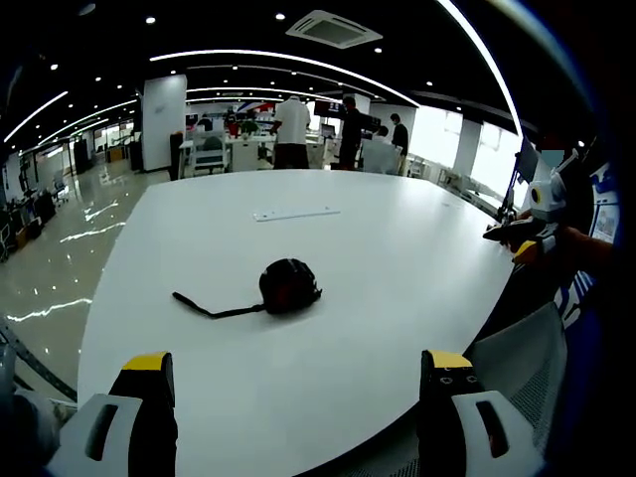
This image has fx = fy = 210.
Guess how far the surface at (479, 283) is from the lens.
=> 464 millimeters
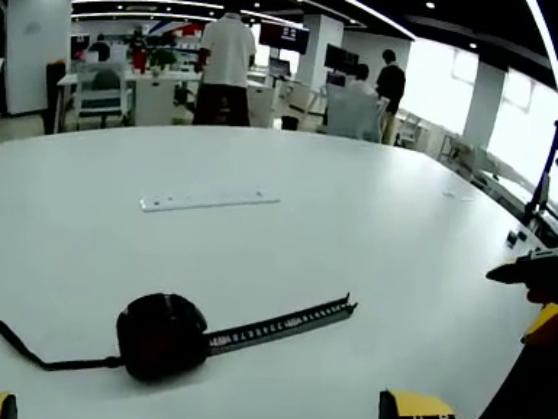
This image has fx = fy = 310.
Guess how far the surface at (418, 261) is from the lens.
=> 602 millimeters
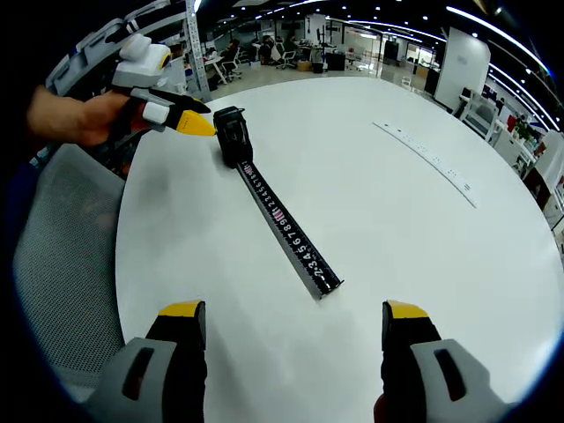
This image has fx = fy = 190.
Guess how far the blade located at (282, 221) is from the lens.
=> 206 millimeters
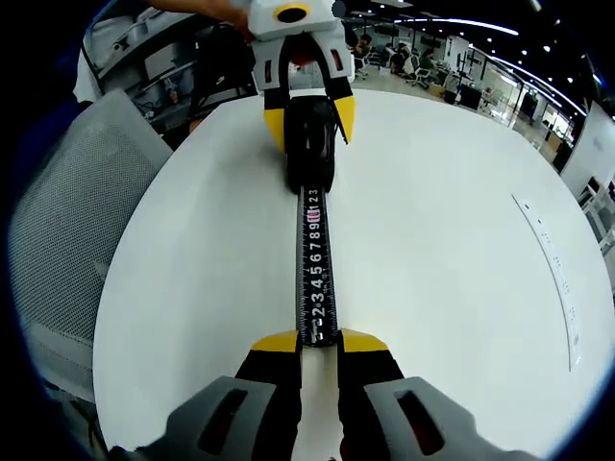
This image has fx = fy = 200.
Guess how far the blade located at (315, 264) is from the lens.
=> 140 millimeters
